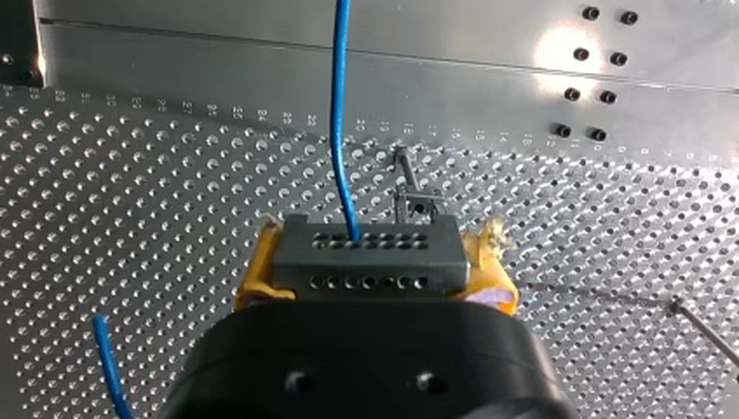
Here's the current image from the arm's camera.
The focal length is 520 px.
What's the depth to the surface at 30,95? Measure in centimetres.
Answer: 44.6 centimetres.
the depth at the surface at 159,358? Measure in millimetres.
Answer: Estimated at 551 millimetres.
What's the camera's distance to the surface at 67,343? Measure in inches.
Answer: 21.4 inches from the camera.
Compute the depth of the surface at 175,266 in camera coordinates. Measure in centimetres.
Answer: 51.0 centimetres.
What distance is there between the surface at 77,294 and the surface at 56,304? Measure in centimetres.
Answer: About 2.7 centimetres.
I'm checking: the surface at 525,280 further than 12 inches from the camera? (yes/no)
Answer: Yes
